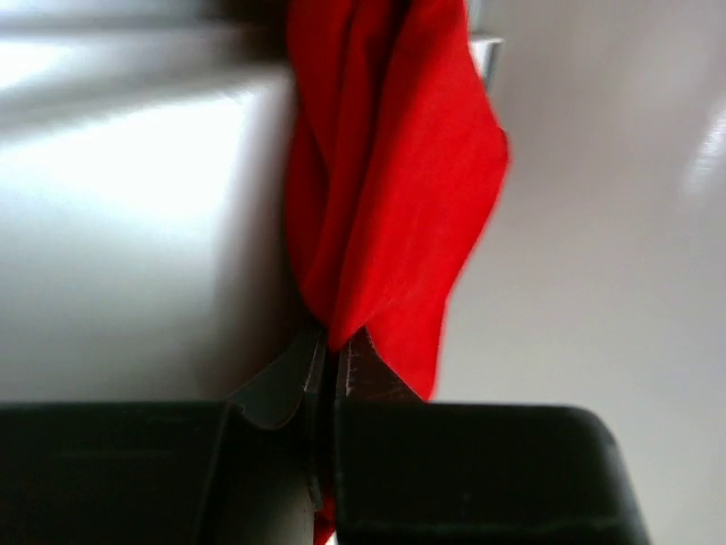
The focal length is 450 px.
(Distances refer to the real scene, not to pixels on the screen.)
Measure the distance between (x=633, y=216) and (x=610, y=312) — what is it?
9.3cm

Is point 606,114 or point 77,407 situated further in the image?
point 606,114

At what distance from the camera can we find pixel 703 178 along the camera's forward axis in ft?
1.147

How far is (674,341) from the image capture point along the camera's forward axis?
40.2cm

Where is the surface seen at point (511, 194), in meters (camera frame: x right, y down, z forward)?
(0.144, -0.075, 0.409)

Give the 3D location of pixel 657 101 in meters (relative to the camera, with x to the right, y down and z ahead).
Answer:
(0.235, -0.136, 0.342)

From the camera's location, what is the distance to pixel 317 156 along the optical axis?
12.9 centimetres

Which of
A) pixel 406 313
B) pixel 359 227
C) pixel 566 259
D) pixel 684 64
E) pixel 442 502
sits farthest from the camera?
pixel 566 259

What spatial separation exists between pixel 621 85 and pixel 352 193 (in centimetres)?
33.1

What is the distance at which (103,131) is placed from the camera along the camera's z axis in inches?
2.89

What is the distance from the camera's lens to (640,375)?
0.426 meters

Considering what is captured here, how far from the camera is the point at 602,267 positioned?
1.319ft

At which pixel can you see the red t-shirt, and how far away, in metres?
(386, 170), 0.121 metres

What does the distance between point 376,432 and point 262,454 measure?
0.067 ft

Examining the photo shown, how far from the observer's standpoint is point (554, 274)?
42.2 cm

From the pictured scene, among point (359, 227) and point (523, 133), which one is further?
point (523, 133)

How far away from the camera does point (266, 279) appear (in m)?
0.133

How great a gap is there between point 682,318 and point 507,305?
149 mm
